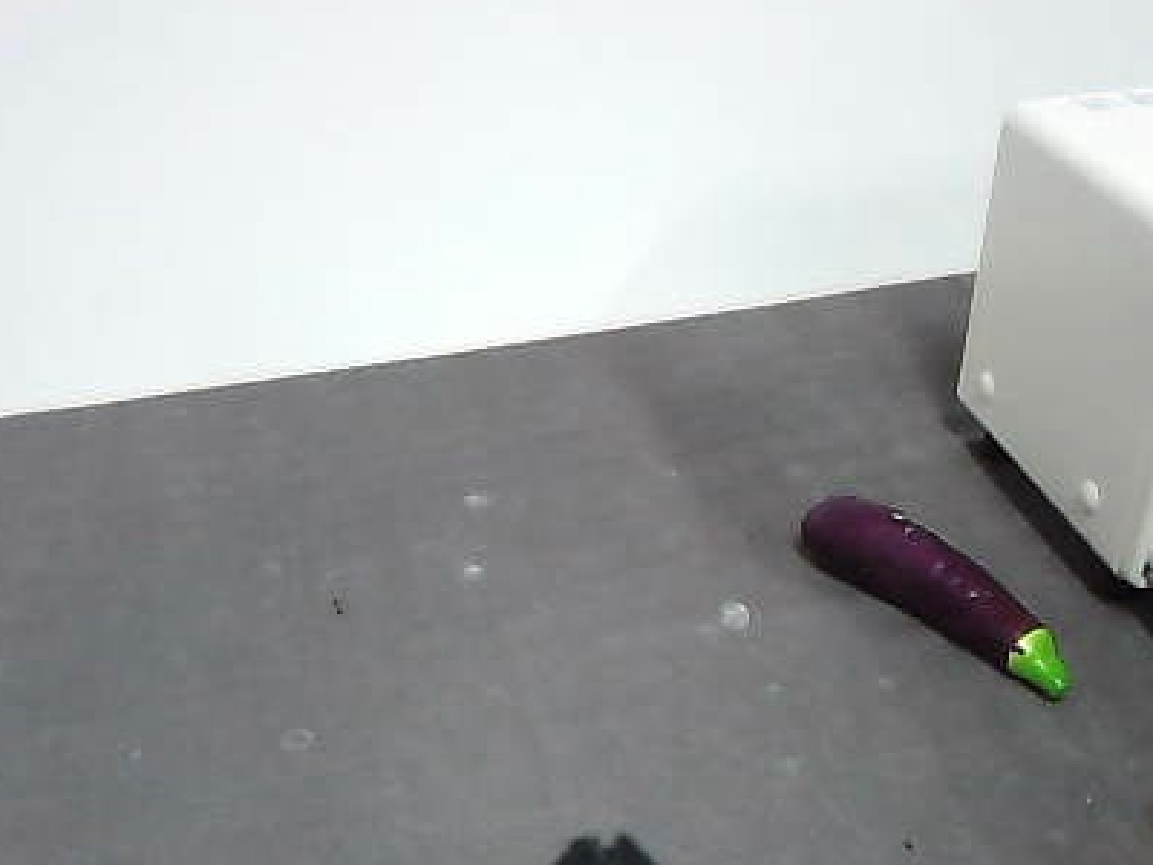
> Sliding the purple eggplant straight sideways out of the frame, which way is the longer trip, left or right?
left
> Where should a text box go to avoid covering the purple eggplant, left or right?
left
